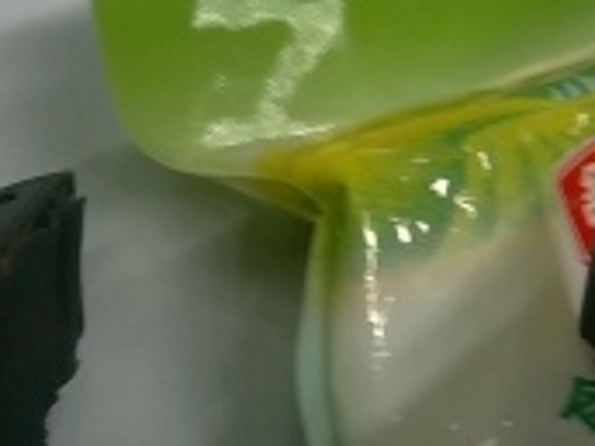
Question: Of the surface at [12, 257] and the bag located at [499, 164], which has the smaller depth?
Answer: The surface at [12, 257]

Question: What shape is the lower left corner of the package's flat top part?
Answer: It is a smoothly rounded corner.

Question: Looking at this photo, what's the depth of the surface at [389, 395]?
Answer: 9.0 cm

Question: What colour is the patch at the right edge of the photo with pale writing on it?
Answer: Red

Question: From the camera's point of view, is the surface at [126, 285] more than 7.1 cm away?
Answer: Yes

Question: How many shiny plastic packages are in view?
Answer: One

